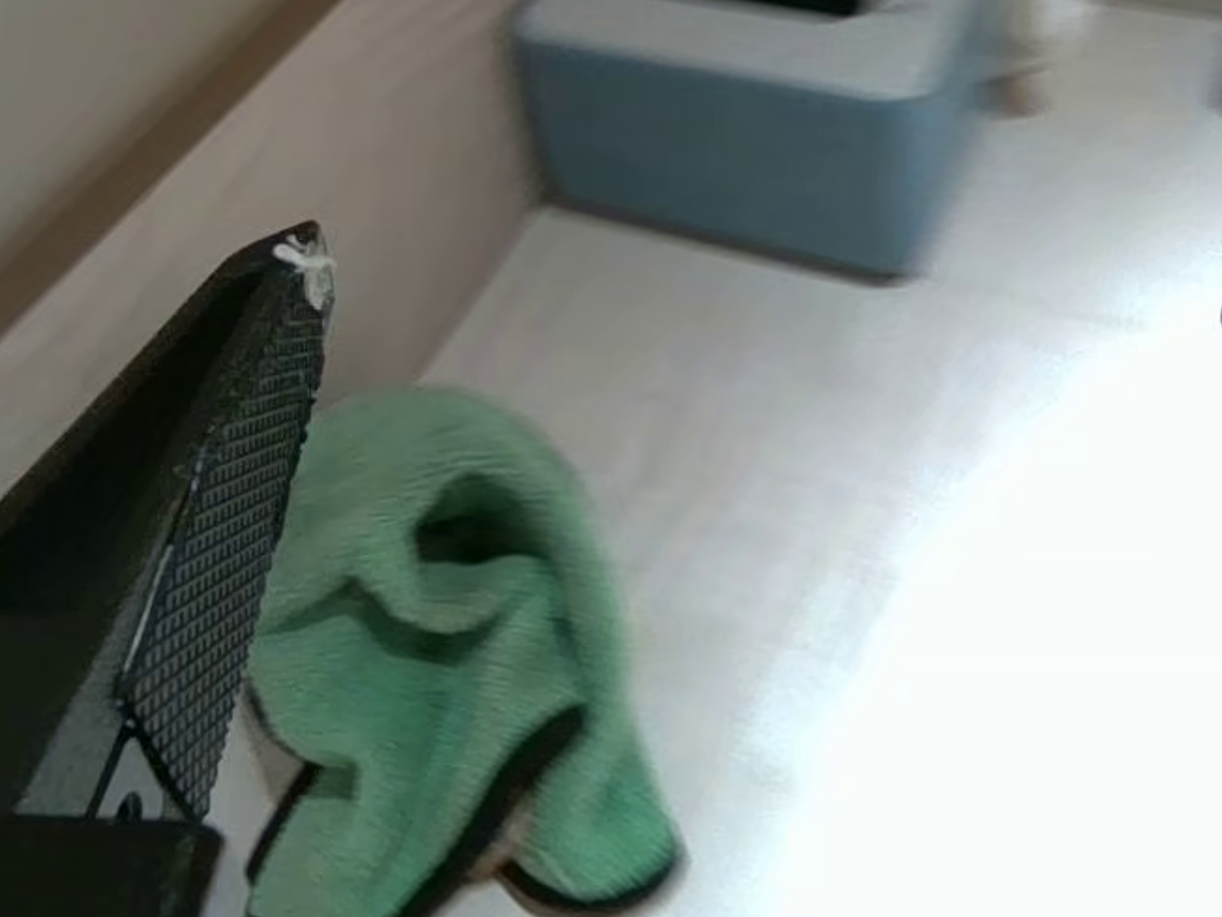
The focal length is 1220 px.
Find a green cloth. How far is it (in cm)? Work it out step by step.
Position in the image: (443, 638)
Opposite edges: (463, 390), (463, 884)
Size in the image = 884 − 390 = 494 px
Physical size ≈ 13.2 cm
Depth = focal length × physical size / size in the image = 1220 × 13.2 / 494 = 32.6 cm
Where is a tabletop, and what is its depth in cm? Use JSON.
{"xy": [1061, 527], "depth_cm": 39.3}
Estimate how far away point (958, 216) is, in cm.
49.5
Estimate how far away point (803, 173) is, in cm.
44.3
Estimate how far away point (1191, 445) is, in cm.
41.1
